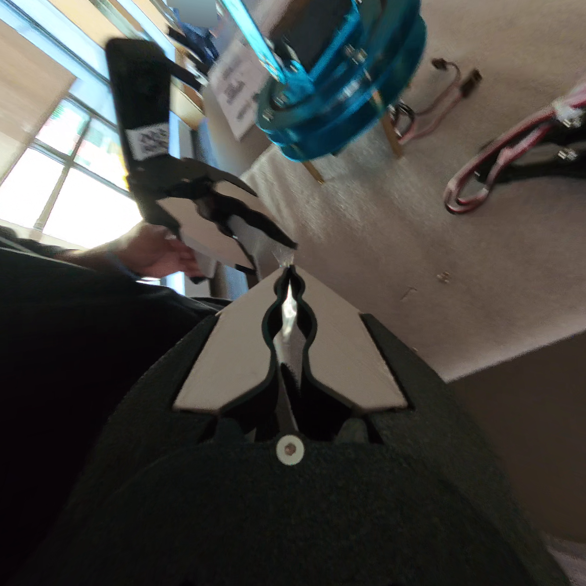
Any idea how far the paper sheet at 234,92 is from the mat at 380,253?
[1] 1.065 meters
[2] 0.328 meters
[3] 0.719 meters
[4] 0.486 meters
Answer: [4]
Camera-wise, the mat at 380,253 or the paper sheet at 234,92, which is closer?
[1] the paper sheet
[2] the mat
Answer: [2]
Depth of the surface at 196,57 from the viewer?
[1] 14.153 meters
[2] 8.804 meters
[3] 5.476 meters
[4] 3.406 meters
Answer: [4]
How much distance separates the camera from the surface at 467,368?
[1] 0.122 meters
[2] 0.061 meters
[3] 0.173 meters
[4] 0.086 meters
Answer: [1]
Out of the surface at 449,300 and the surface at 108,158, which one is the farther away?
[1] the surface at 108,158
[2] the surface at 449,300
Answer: [1]
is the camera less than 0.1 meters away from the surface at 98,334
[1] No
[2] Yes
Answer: [1]
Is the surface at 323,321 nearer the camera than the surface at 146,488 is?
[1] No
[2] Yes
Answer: [1]
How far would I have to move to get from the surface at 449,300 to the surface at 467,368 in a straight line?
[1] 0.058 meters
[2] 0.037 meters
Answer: [2]
